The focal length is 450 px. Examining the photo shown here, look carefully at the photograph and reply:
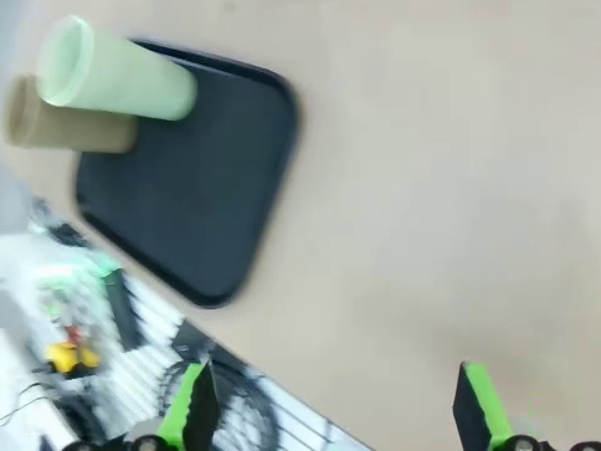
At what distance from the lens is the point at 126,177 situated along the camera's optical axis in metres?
0.554

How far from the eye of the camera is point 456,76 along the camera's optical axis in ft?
1.179

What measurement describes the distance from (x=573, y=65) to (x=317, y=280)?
0.308 meters

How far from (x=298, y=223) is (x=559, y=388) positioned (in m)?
0.286

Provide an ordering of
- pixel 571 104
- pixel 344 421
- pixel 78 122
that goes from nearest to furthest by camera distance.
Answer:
pixel 571 104, pixel 344 421, pixel 78 122

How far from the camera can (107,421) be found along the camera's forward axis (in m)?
0.832

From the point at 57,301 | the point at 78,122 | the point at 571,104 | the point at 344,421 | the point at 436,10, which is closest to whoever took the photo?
the point at 571,104

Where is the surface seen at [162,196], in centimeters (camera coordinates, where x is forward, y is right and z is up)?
(52.0, -16.7, 3.6)

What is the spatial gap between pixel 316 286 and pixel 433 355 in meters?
0.129

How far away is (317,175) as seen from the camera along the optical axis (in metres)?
0.423

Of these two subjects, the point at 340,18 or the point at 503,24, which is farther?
the point at 340,18

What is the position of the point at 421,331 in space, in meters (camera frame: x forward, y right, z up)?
(0.374, 0.107, -0.092)

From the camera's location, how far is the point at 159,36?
0.530 metres

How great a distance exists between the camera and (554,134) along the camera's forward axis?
321mm

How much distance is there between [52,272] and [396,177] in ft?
2.418

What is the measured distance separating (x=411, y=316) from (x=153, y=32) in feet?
1.560

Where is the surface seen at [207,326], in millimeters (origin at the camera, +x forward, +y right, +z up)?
(487, -105, -113)

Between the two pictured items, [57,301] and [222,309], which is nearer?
[222,309]

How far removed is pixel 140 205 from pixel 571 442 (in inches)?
21.35

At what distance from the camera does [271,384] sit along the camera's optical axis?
62.9cm

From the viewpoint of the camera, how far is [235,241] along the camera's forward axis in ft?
1.528

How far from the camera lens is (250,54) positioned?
1.512ft

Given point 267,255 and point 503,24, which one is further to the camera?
point 267,255
